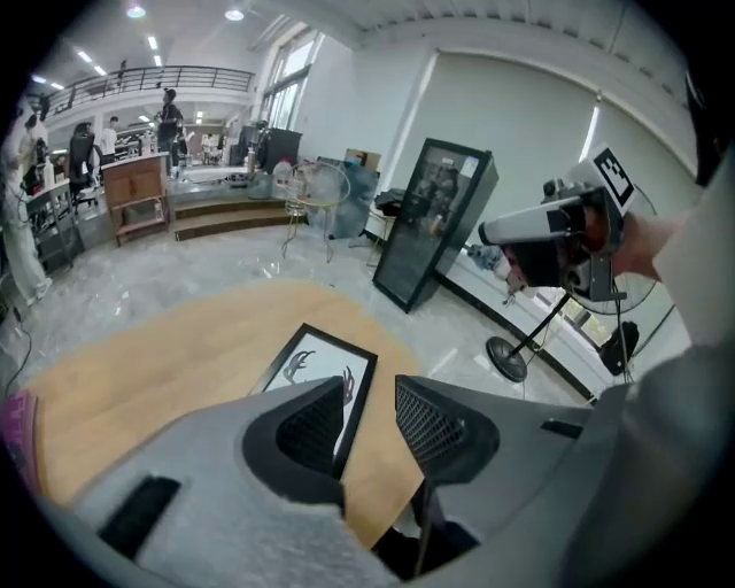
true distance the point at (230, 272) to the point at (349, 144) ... 222 cm.
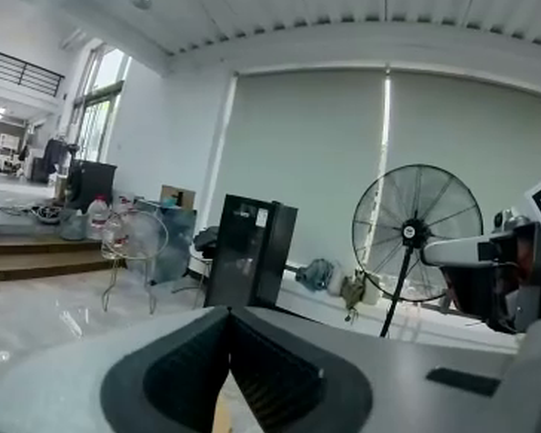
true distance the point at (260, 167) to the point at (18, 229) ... 289 cm.
